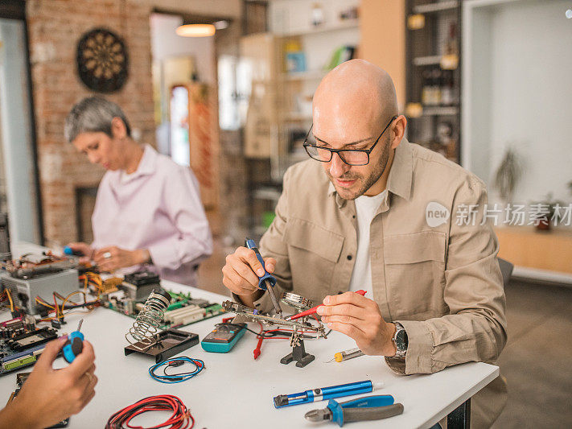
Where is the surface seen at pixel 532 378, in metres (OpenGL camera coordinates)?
(1.43, -0.95, -3.10)

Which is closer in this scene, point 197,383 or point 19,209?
point 197,383

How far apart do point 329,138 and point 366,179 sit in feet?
0.54

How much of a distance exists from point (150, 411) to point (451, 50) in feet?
15.0

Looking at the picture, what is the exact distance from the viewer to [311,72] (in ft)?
20.5

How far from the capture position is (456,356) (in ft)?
4.41

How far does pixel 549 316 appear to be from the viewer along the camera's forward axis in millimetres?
4084

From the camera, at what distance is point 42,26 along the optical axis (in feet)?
16.1

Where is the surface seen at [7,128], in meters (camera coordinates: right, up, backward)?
(-2.60, 0.80, -4.96)

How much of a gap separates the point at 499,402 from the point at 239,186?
18.6ft

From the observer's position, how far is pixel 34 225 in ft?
17.0

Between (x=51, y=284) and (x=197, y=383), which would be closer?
(x=197, y=383)

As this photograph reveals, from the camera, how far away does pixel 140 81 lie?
5.61 meters

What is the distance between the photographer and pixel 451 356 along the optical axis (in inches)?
52.6

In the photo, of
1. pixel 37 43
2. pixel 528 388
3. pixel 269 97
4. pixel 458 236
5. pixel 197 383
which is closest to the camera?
pixel 197 383

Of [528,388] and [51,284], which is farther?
[528,388]

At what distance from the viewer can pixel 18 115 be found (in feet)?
16.4

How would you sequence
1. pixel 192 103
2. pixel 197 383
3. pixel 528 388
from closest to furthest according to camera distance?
pixel 197 383 < pixel 528 388 < pixel 192 103

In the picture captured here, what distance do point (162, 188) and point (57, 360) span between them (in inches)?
52.8

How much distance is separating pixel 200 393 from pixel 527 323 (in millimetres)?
3398

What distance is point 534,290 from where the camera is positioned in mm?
4699

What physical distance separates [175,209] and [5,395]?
1489 mm

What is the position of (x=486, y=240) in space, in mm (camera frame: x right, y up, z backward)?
(590, -76, -1575)
